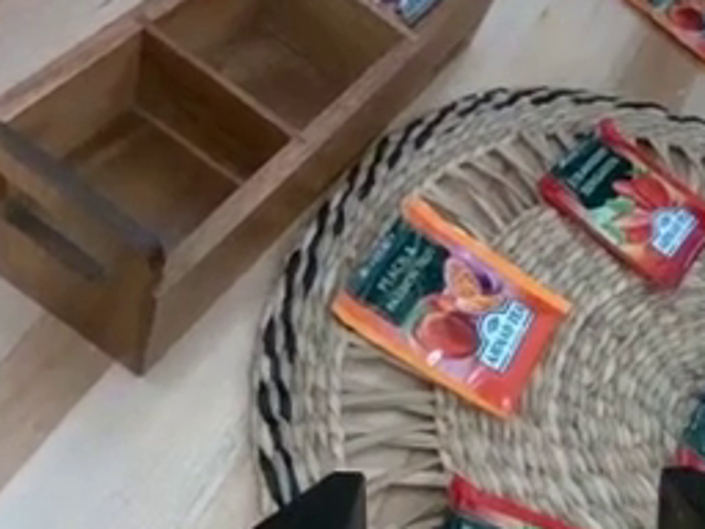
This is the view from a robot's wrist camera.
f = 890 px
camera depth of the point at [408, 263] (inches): 13.4
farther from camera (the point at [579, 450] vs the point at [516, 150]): point at [516, 150]
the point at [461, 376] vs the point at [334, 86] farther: point at [334, 86]
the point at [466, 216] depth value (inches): 14.6
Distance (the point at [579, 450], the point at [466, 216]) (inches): 4.2
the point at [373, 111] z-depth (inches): 13.7
